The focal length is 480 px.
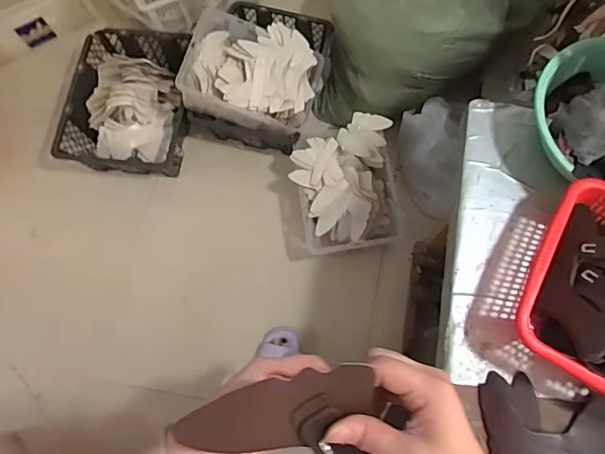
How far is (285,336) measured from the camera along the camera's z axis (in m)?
1.483

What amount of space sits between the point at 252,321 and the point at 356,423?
4.115 ft

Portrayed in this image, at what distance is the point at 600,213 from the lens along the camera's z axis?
0.776 meters

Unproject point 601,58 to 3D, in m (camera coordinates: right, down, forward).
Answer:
(0.566, -0.318, 0.825)

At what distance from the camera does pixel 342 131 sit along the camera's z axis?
1.498m

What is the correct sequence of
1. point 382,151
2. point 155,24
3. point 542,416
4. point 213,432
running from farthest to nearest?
1. point 155,24
2. point 382,151
3. point 542,416
4. point 213,432

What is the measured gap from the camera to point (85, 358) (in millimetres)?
1594

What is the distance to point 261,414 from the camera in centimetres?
34.4

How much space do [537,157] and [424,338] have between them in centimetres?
73.5

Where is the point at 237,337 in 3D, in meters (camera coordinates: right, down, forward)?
(-0.189, 0.333, 1.564)

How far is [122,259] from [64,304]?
20.6 centimetres

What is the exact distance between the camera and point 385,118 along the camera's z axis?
1449 mm

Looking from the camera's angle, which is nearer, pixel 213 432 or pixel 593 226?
pixel 213 432

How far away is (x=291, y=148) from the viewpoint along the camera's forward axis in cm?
154.6

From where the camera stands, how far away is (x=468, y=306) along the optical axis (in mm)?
811

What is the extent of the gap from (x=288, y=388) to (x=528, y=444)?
0.593m

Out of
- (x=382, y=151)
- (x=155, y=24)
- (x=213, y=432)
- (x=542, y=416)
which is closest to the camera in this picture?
(x=213, y=432)

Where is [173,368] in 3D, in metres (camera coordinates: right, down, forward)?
(-0.381, 0.422, 1.578)

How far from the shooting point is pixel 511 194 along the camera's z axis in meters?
0.869

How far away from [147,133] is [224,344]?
28.48 inches

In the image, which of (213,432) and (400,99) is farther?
(400,99)

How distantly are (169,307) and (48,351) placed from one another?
0.354 meters

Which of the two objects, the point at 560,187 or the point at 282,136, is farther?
the point at 282,136
